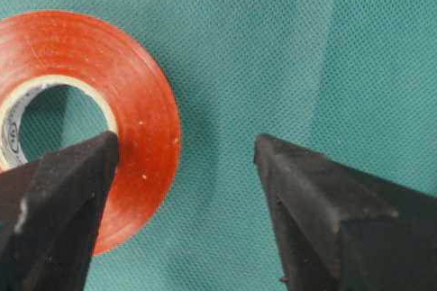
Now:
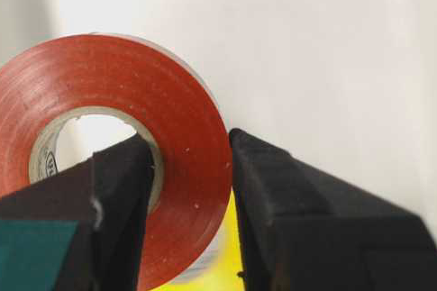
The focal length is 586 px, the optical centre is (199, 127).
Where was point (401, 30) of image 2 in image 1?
out of view
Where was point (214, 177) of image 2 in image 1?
moved
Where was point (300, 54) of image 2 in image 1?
out of view
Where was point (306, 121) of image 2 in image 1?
out of view
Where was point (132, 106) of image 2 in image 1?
moved
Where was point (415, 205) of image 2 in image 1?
out of view
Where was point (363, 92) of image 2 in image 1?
out of view
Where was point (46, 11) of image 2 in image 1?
out of view
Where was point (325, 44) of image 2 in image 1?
out of view
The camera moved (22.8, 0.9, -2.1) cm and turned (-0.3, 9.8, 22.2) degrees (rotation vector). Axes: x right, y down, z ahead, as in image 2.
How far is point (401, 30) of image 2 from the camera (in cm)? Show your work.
In image 1: out of view, so can't triangulate
Depth ~ 28.6 cm
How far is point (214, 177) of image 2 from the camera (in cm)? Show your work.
In image 1: it moved, so can't triangulate
Depth ~ 15.0 cm
